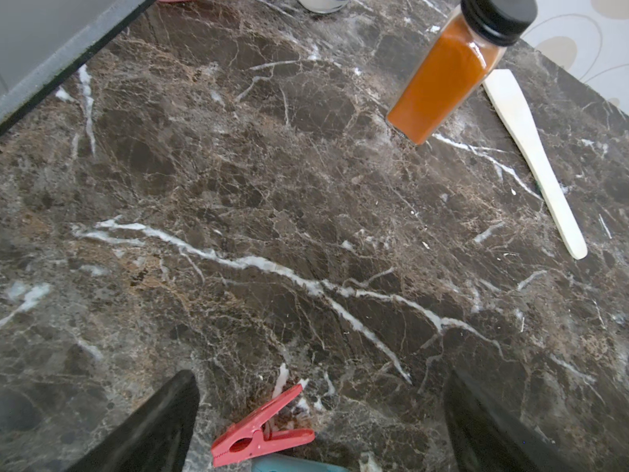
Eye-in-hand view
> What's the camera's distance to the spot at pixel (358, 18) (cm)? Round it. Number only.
27
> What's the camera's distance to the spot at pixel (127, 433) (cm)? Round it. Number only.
7
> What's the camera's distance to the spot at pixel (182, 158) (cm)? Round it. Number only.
19
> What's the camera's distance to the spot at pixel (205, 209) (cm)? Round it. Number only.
19
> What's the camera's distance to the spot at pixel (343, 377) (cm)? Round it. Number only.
18
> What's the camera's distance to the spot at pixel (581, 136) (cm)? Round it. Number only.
31
